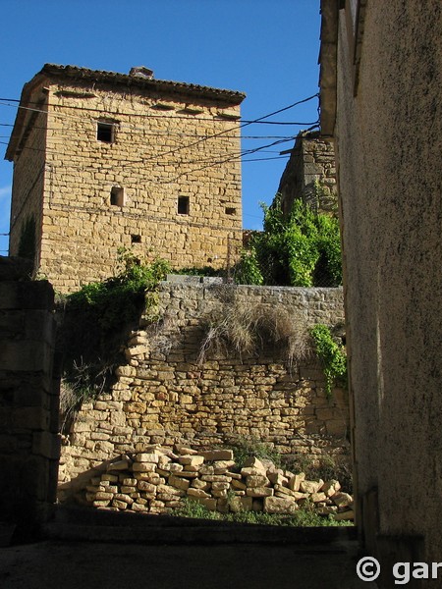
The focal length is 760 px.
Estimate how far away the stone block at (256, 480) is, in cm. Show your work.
Edges: (245, 481), (269, 481)
Physical span ≈ 35.5 cm
Span in pixels = 269 - 245 = 24 px
Distance from the camera = focal length × physical span / span in pixels = 760 × 35.5 / 24 = 1124.2 cm
